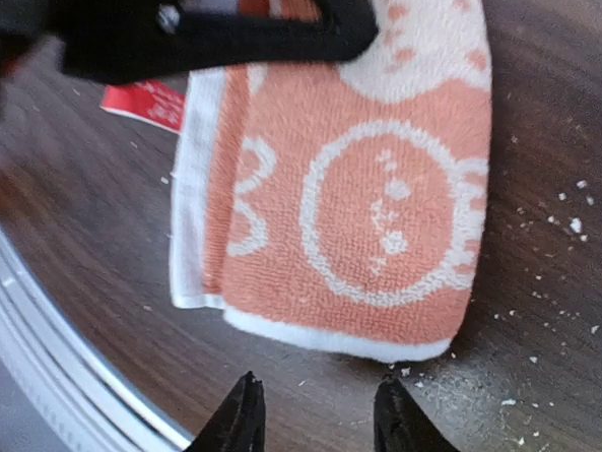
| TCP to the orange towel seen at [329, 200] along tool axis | 25 mm |
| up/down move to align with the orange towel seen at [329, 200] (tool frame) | up: 50 mm |
